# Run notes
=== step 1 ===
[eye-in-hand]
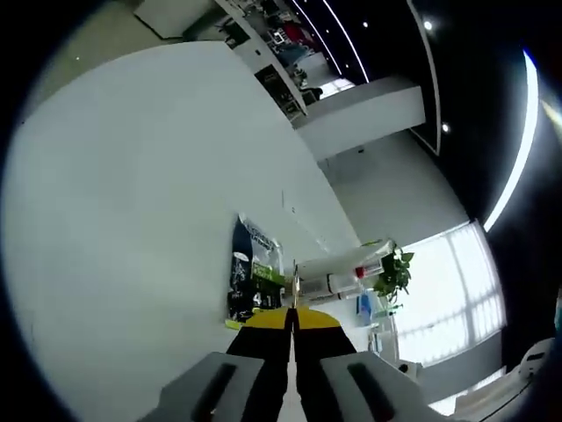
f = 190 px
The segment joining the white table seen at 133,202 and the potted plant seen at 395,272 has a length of 113.4 cm.
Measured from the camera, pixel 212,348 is 14.4 cm away.
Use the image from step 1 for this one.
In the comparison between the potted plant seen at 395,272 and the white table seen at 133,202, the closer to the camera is the white table.
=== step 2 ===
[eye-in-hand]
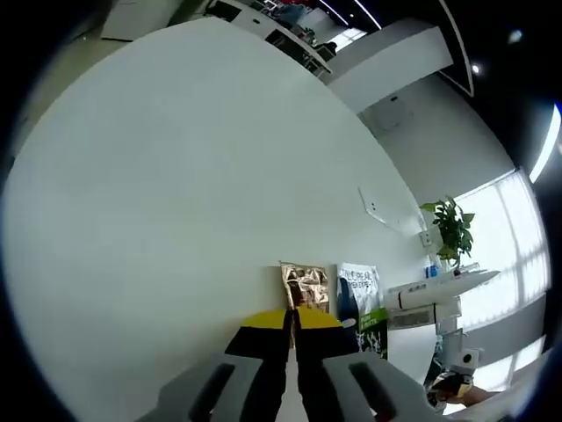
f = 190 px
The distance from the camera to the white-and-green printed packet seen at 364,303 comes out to 19.3 cm.
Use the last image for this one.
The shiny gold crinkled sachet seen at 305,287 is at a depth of 13.7 cm.
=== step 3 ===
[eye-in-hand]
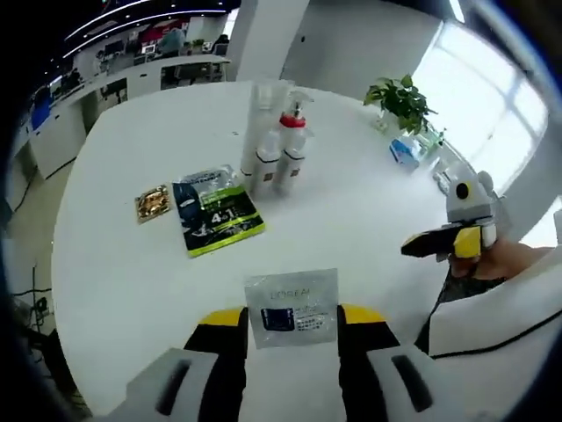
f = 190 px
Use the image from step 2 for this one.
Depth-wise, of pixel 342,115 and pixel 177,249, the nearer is pixel 177,249.
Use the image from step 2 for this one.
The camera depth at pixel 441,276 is 18.4 cm.
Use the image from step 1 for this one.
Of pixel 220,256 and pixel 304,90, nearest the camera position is pixel 220,256.
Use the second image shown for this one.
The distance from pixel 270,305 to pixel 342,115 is 56.4 cm.
